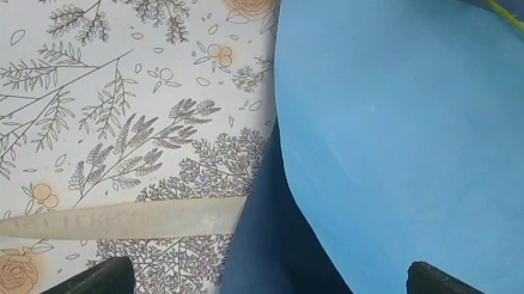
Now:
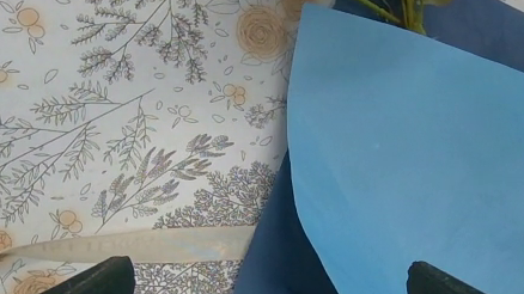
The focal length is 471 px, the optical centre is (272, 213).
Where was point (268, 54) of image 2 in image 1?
[256, 11]
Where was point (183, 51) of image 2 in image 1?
[163, 9]
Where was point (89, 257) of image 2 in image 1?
[67, 234]
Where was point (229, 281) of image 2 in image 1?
[219, 256]
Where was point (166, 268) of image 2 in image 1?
[151, 244]
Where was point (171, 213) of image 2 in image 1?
[155, 184]
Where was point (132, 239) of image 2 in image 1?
[112, 213]
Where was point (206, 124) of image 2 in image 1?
[190, 88]
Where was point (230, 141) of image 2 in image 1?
[216, 106]
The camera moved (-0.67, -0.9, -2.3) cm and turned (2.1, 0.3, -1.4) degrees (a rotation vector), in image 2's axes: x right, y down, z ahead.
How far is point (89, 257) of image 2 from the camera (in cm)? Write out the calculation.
Same point in image 1: (67, 234)
Lens distortion: small
Corrected for the turn = (67, 234) rotated by (-2.1, -0.3, 1.4) degrees = (63, 246)
Disparity in x = 63 − 89 = -26 px
Pixels from centre = 63 − 272 = -209 px
Depth = (focal length × move right − pixels from centre × move ahead) ÷ disparity = (471 × (-0.67) − (-209) × (-2.3)) ÷ (-26) = (-315.57 − 480.7) ÷ (-26) = -796.27 ÷ (-26) = 30.6 cm
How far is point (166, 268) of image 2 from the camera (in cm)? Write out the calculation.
Same point in image 1: (151, 244)
Lens distortion: small
Corrected for the turn = (151, 244) rotated by (-2.1, -0.3, 1.4) degrees = (147, 258)
Disparity in x = 147 − 166 = -19 px
Pixels from centre = 147 − 272 = -125 px
Depth = (focal length × move right − pixels from centre × move ahead) ÷ disparity = (471 × (-0.67) − (-125) × (-2.3)) ÷ (-19) = (-315.57 − 287.5) ÷ (-19) = -603.07 ÷ (-19) = 31.7 cm
